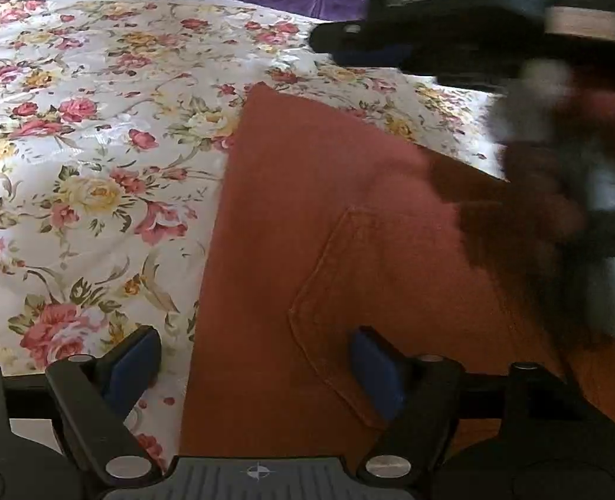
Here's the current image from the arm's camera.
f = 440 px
Between the spot at pixel (271,110) and the spot at pixel (127,250), which is further from where the shot was taken? spot at pixel (271,110)
Based on this photo, what's the distance between the spot at pixel (85,81) and the spot at pixel (271,110)? Use cm. Roughly is fine. Just the number. 13
which is deeper the spot at pixel (52,8) or the spot at pixel (299,265) spot at pixel (52,8)
Judging by depth only, is the spot at pixel (77,367) nearer to the viewer than the spot at pixel (100,113)? Answer yes or no. Yes
If I'm looking through this camera, how far away is the spot at pixel (85,81)? Use cm. Roughly is fine. Just the number. 25
Give an estimate of the distance between the spot at pixel (52,8) and the spot at pixel (127,250). Use cm. Roughly is fine. Just the number. 31
